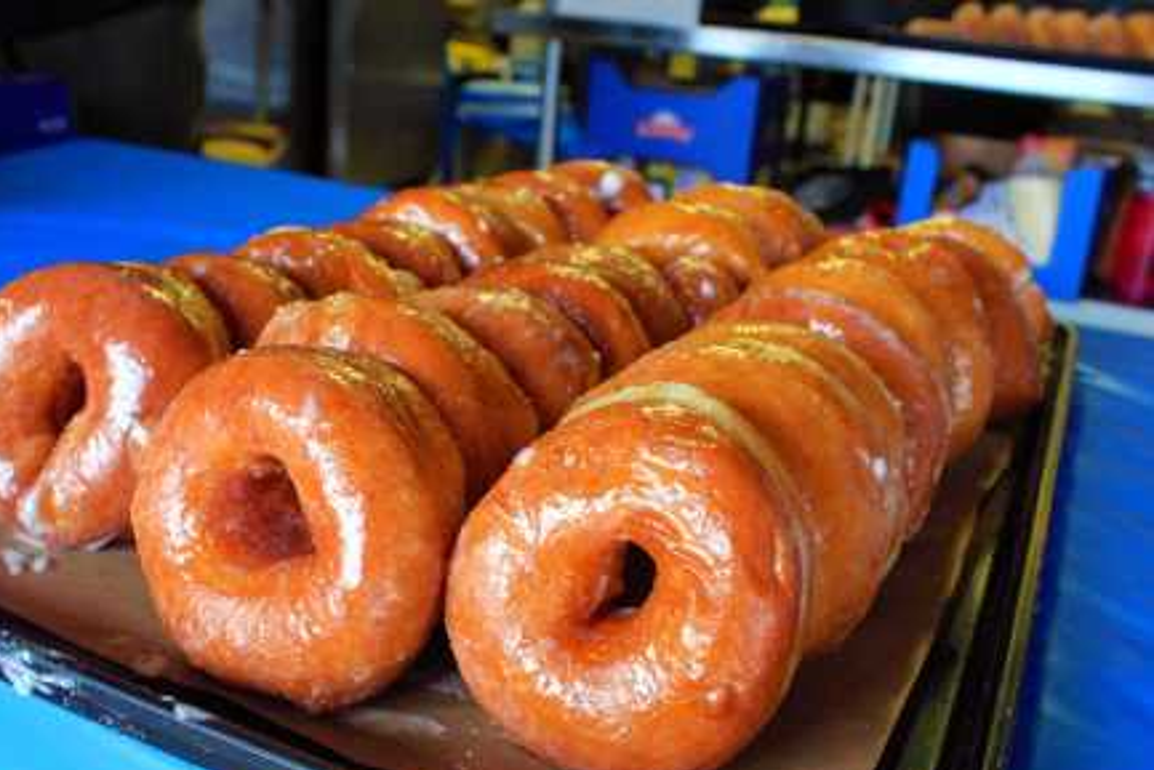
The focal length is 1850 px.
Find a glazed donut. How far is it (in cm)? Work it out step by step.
Location: (574, 587)
Opposite edges: (574, 768), (696, 390)
Size in pixels = √((696 − 574)² + (768 − 390)²) = 397 px
True size ≈ 10.0 cm
Depth = focal length × true size ÷ size in pixels = 1850 × 10.0 ÷ 397 = 46.6 cm
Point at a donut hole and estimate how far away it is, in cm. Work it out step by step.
Location: (262, 515)
Opposite edges: (243, 470), (281, 560)
Size in pixels = √((281 − 243)² + (560 − 470)²) = 98 px
True size ≈ 2.7 cm
Depth = focal length × true size ÷ size in pixels = 1850 × 2.7 ÷ 98 = 51.0 cm
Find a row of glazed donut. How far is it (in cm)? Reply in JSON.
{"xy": [169, 323], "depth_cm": 55.7}
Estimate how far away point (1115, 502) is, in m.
0.681
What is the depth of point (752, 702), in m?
0.462
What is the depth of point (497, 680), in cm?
48.0
